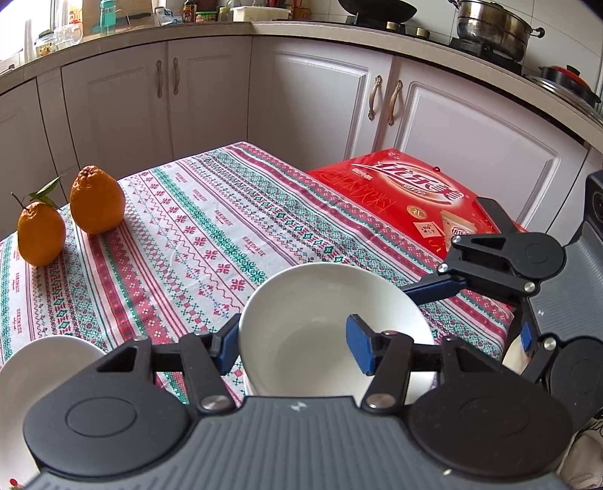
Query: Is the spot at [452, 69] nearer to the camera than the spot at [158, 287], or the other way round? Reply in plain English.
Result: Looking at the spot at [158, 287] and the spot at [452, 69], what sits nearer the lens is the spot at [158, 287].
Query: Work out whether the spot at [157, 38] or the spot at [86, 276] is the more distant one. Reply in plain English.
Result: Comparing how far the spot at [157, 38] and the spot at [86, 276] are from the camera, the farther is the spot at [157, 38].
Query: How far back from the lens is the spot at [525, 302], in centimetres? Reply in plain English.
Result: The camera is separated from the spot at [525, 302] by 11.8 centimeters.
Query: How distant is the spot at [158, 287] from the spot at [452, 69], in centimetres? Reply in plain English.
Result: Between the spot at [452, 69] and the spot at [158, 287], the distance is 78.6 centimeters.
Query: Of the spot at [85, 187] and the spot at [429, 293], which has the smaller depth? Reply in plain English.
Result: Of the two, the spot at [85, 187] and the spot at [429, 293], the one nearest the camera is the spot at [429, 293].
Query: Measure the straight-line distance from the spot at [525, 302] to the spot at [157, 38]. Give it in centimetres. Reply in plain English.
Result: A string stretched from the spot at [525, 302] to the spot at [157, 38] would measure 106.5 centimeters.
